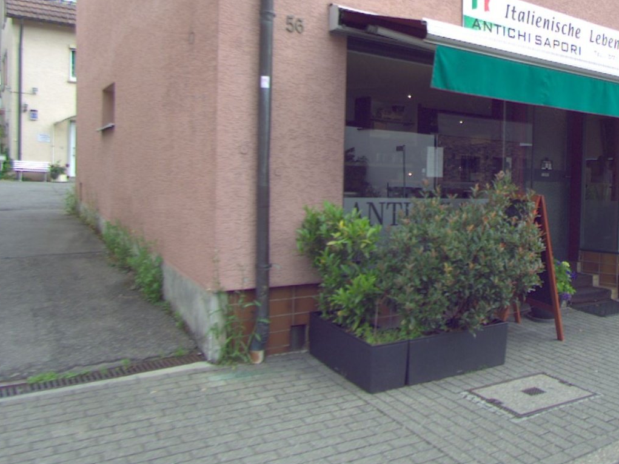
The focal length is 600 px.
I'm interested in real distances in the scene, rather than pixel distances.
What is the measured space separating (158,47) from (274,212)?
2.42 metres

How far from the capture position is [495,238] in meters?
4.53

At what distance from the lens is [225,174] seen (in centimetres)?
473

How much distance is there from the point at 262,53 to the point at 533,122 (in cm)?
418

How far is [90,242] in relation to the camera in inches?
345

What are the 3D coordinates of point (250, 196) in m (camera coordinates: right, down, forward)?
(-0.44, -0.27, 4.84)

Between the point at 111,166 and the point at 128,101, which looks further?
the point at 111,166

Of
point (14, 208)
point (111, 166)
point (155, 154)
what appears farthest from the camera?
point (14, 208)

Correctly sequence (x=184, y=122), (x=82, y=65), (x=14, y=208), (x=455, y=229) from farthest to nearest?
(x=14, y=208) → (x=82, y=65) → (x=184, y=122) → (x=455, y=229)

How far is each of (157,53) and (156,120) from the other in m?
0.65

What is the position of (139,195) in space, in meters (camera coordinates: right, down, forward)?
(-1.82, -0.40, 7.02)

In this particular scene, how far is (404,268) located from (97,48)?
6.86 metres

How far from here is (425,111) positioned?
10.4 metres

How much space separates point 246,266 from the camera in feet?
15.9

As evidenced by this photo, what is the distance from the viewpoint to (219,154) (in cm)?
469

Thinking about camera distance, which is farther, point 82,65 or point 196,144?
point 82,65

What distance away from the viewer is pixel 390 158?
7925 millimetres

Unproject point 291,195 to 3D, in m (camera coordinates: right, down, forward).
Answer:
(-0.13, -0.29, 4.99)

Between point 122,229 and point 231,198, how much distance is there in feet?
10.6

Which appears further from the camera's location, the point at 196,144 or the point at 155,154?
the point at 155,154

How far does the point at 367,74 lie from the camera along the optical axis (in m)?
7.79

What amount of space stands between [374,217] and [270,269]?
3.80 ft

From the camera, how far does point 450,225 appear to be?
4646 mm
